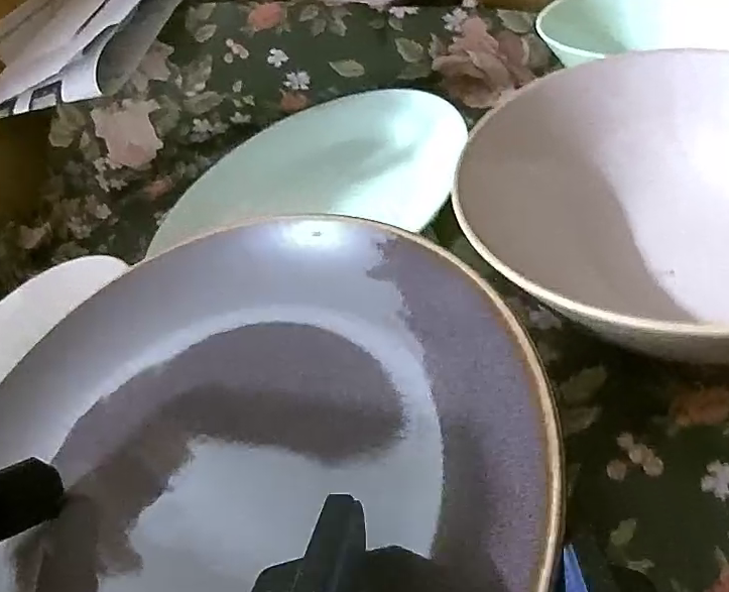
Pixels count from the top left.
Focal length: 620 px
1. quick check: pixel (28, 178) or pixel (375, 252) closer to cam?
pixel (375, 252)
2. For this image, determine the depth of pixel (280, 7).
12.9 inches
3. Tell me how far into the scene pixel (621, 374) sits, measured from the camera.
7.0 inches
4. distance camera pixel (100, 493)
6.5 inches
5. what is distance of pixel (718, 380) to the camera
6.4 inches
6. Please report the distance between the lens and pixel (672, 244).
8.0 inches
